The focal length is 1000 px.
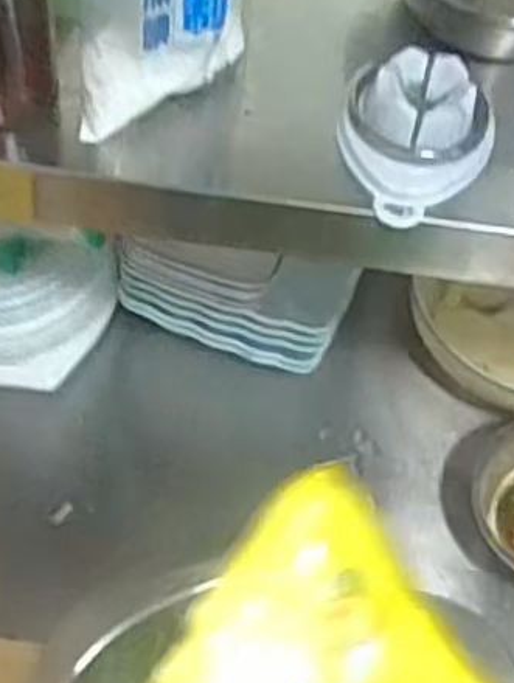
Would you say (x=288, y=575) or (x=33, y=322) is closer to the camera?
(x=288, y=575)

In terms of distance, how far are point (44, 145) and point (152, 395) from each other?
355 mm

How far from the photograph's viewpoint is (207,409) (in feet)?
2.884

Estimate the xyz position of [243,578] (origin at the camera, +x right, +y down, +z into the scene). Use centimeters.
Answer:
(-0.4, 7.5, 30.9)

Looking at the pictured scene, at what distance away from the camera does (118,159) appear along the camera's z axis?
567 millimetres

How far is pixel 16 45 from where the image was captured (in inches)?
20.59

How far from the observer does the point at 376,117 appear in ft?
1.782

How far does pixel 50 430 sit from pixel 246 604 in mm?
602

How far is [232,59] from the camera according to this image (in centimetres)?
56.6

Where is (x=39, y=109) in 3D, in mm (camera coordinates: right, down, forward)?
(-115, -119, 549)

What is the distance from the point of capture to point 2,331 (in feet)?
2.572

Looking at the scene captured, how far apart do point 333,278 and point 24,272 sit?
25.8cm

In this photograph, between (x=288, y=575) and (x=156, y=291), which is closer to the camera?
(x=288, y=575)

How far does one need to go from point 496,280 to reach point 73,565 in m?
0.422

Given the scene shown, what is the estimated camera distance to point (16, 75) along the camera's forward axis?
1.752 feet

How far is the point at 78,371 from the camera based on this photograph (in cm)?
88.4

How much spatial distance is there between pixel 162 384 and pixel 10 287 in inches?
6.95

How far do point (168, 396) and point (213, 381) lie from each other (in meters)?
0.043

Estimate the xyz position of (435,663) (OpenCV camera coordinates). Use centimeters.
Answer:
(7.1, 12.6, 38.0)

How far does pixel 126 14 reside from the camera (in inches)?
19.43
